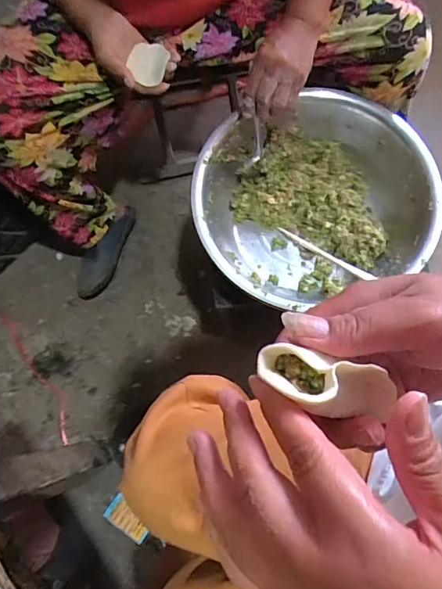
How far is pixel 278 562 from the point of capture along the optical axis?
16.7 centimetres

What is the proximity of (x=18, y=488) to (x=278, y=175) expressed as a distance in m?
0.546

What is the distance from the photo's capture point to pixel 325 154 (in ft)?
2.321

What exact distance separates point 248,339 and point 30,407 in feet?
1.569

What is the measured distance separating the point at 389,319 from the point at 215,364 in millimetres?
731

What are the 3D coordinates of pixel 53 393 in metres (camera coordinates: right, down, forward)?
(-0.349, 0.206, 0.922)

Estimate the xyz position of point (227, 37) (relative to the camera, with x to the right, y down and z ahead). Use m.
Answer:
(0.010, -0.390, 0.671)

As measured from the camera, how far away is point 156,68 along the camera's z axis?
24.53 inches

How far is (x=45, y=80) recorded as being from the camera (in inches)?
23.97

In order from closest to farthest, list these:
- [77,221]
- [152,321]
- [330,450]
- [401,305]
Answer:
[330,450]
[401,305]
[77,221]
[152,321]

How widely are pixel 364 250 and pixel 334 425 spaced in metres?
0.483

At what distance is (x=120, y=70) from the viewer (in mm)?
602

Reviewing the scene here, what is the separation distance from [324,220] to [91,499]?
2.254 feet

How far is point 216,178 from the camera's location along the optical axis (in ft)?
2.215

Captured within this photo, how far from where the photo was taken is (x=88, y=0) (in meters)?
0.596

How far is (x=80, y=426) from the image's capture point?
0.899m

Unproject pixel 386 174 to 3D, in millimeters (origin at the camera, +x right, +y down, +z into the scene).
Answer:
(264, -192, 702)

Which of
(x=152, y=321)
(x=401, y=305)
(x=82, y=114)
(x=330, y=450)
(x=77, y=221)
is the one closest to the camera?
(x=330, y=450)

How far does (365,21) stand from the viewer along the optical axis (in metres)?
0.584

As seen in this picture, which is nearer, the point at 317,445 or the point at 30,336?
the point at 317,445

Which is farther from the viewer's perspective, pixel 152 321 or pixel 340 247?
pixel 152 321

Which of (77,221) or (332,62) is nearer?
(332,62)

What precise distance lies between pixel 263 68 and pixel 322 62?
0.115 m
